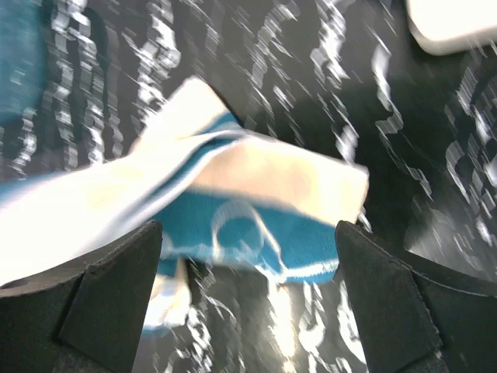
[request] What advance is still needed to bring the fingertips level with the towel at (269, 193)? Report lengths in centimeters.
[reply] Estimated 9.7 centimeters.
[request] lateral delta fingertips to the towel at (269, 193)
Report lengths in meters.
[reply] For the towel at (269, 193): 0.019 meters right.
